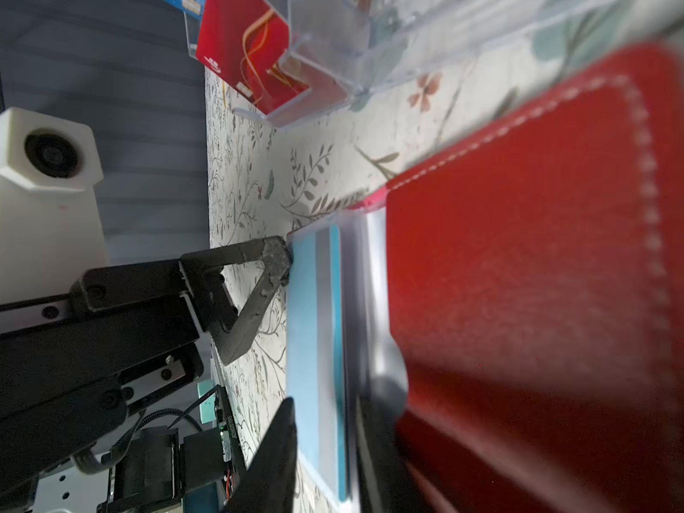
* **pixel (348, 173) z distance from camera (cm):** 11.7
* **pixel (479, 368) z distance from camera (cm):** 6.2
* **pixel (338, 340) z distance from camera (cm):** 10.0
